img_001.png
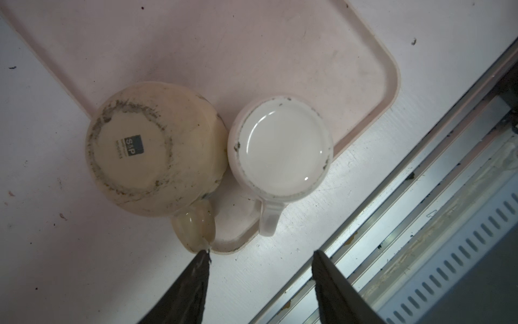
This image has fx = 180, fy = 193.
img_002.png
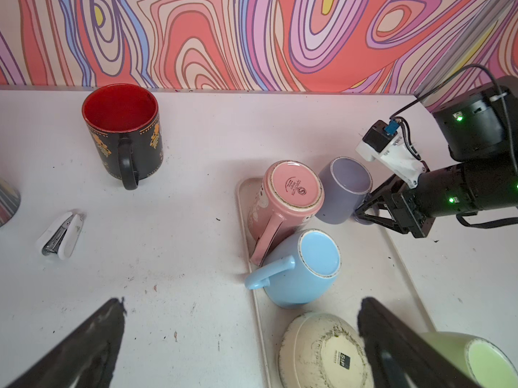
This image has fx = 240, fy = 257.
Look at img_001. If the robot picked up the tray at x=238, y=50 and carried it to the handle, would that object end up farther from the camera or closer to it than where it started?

closer

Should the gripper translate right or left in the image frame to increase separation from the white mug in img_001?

left

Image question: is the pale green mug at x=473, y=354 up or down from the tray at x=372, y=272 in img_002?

down

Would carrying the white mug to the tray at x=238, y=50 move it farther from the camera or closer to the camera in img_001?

farther

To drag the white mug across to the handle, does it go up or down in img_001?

down

